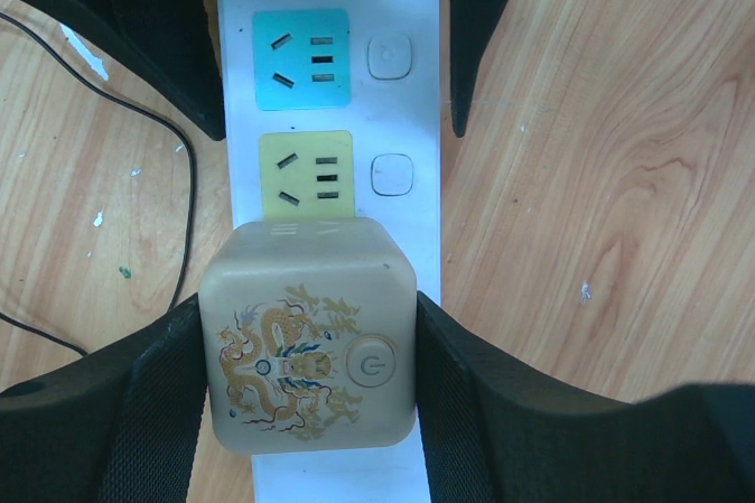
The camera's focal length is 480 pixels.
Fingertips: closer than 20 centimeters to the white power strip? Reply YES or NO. YES
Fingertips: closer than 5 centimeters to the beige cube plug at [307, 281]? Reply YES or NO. YES
